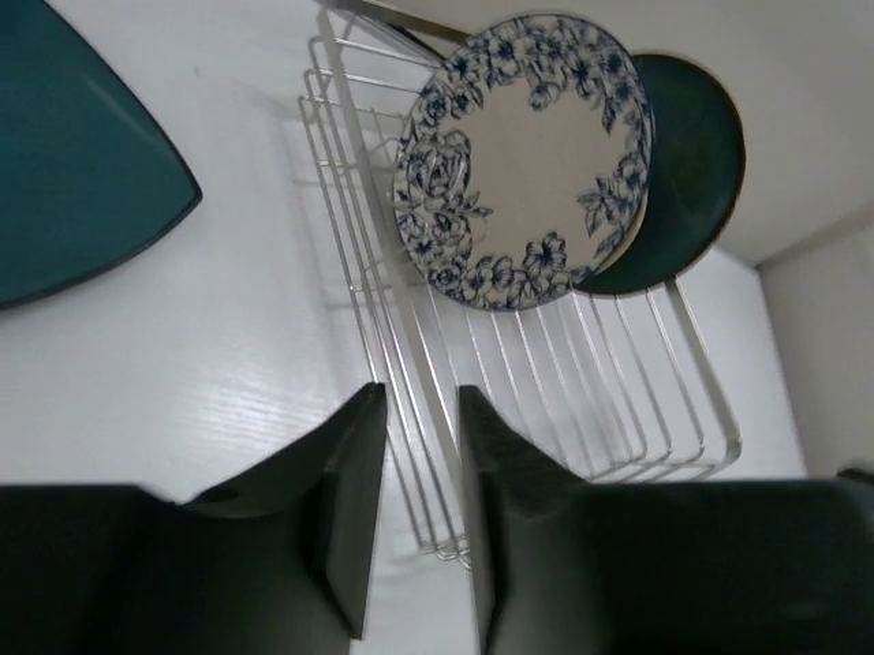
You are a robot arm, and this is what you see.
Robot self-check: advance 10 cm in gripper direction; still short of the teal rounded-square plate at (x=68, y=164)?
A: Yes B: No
A
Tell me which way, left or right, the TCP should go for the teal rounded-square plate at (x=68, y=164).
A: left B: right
A
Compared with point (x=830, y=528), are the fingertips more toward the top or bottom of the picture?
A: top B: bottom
A
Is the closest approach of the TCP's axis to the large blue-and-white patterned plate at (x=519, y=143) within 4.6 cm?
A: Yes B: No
B
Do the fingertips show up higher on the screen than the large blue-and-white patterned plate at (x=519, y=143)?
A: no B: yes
A
